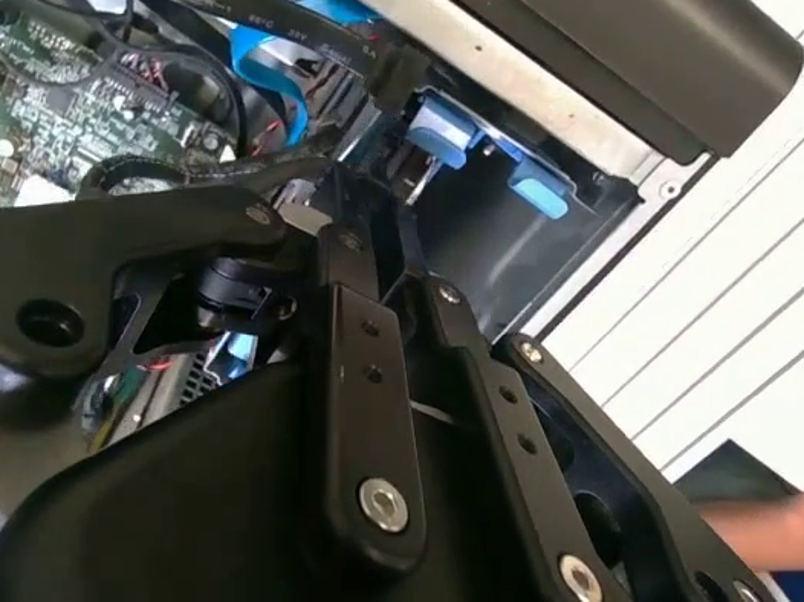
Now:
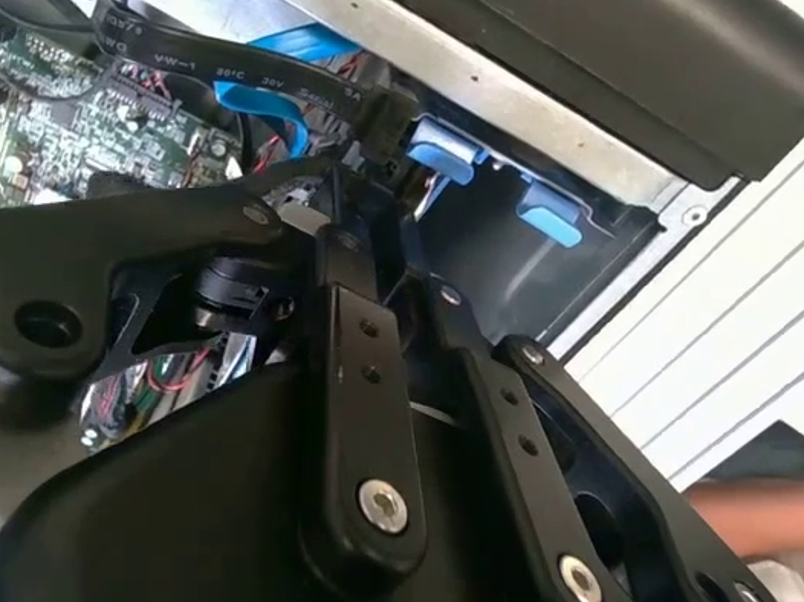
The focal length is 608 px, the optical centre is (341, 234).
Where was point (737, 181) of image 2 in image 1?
[708, 156]
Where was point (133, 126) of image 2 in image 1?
[129, 115]
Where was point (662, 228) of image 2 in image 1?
[641, 200]
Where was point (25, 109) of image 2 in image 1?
[20, 94]
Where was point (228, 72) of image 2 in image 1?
[259, 20]
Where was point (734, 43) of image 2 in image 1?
[708, 29]
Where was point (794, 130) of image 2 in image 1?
[758, 112]
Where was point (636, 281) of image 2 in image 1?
[616, 253]
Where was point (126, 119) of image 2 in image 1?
[121, 109]
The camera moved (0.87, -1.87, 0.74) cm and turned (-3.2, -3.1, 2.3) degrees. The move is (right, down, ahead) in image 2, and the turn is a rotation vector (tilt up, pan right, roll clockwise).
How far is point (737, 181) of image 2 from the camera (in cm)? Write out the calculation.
Same point in image 1: (708, 156)
Lens distortion: small
Corrected for the turn = (708, 156) rotated by (3.2, 3.1, -2.3) degrees = (754, 102)
Parallax in y = 102 - 181 = -79 px
Pixels from centre = 102 - 234 = -132 px
Depth = (focal length * move down - pixels from centre * move ahead) / parallax = (608 * (-1.87) - (-132) * 0.74) / (-79) = (-1136.96 - (-97.68)) / (-79) = -1039.28 / (-79) = 13.2 cm
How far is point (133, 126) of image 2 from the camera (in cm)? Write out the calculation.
Same point in image 1: (129, 115)
Lens distortion: small
Corrected for the turn = (129, 115) rotated by (3.2, 3.1, -2.3) degrees = (158, 90)
Parallax in y = 90 - 126 = -36 px
Pixels from centre = 90 - 234 = -144 px
Depth = (focal length * move down - pixels from centre * move ahead) / parallax = (608 * (-1.87) - (-144) * 0.74) / (-36) = (-1136.96 - (-106.56)) / (-36) = -1030.4 / (-36) = 28.6 cm
